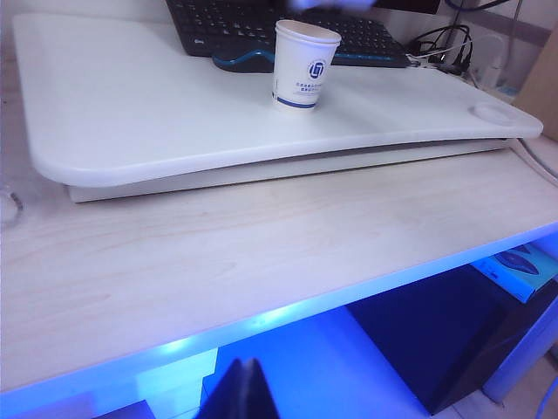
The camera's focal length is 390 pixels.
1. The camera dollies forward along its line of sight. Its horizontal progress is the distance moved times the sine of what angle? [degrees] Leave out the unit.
55
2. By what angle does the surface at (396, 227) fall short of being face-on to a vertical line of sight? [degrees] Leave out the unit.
0
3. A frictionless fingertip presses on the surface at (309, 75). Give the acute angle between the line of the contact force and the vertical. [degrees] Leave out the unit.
79
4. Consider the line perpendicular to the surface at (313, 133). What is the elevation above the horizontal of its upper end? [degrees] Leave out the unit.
85
